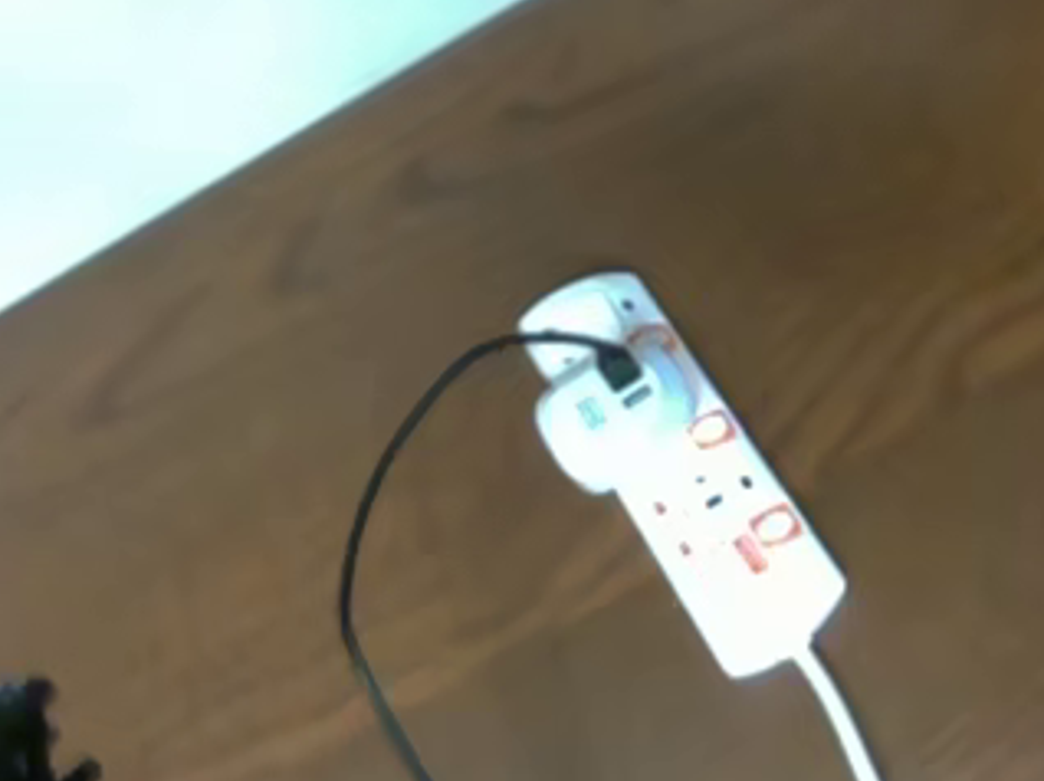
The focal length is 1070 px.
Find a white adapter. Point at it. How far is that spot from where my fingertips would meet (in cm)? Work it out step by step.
Where the fingertips would meet: at (539, 743), depth: about 9.5 cm
White adapter: at (651, 441), depth: about 47.9 cm
Forward = object depth - fingertip depth = 47.9 - 9.5 = 38.4 cm
Right of the fingertips: about 5.0 cm
Down from the fingertips: about 0.5 cm
Total distance = sqrt(forward^2 + right^2 + down^2) = sqrt(38.4^2 + 5.0^2 + 0.5^2) = 38.7 cm
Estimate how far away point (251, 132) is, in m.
0.66
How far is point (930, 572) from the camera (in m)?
0.47
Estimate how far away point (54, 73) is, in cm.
56.0
